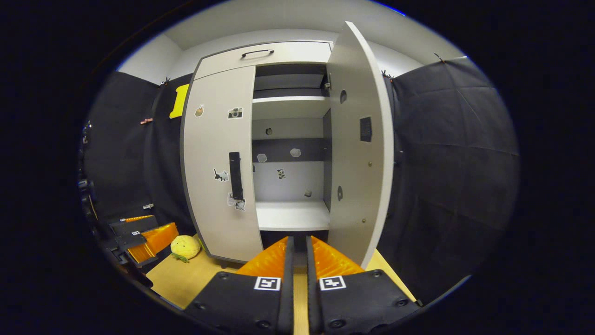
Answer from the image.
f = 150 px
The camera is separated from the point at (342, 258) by 89 millimetres.
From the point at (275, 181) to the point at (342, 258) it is 617 millimetres.
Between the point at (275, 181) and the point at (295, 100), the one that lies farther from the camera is the point at (275, 181).
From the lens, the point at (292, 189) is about 694 millimetres away.
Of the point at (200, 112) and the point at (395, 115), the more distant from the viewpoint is the point at (395, 115).
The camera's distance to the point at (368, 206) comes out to 189 millimetres.
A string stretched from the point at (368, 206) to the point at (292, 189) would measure 522 millimetres.
